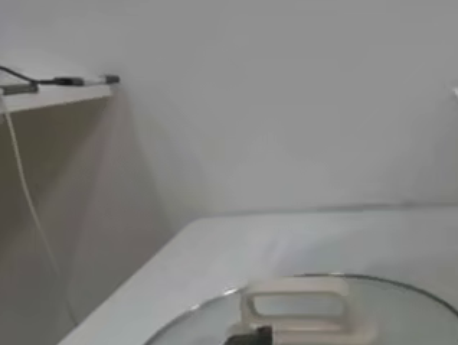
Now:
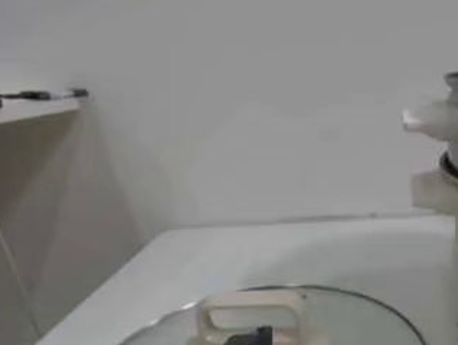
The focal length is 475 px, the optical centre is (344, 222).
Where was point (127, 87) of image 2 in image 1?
[159, 72]
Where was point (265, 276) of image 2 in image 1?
[302, 263]
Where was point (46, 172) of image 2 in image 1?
[79, 159]
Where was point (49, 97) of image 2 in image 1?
[83, 83]
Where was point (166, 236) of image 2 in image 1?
[198, 222]
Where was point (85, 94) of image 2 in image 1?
[117, 81]
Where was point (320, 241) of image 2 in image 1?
[356, 228]
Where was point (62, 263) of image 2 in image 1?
[95, 250]
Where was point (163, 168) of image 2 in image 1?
[195, 154]
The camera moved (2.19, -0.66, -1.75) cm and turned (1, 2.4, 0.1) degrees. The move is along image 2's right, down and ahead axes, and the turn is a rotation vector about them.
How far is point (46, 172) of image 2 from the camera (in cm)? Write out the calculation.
Match in image 1: (79, 159)
Lens distortion: small
Without the rotation = (79, 159) rotated by (-1, -2.4, -0.1) degrees = (53, 166)
Parallax in x = 53 − 46 = 7 px, too small to triangulate
Depth by eye ≈ 75.5 cm
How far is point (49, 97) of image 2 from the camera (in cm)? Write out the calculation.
Match in image 1: (83, 83)
Lens distortion: small
Without the rotation = (83, 83) rotated by (-1, -2.4, -0.1) degrees = (58, 89)
Parallax in x = 58 − 49 = 9 px, too small to triangulate
Depth by eye ≈ 66.0 cm
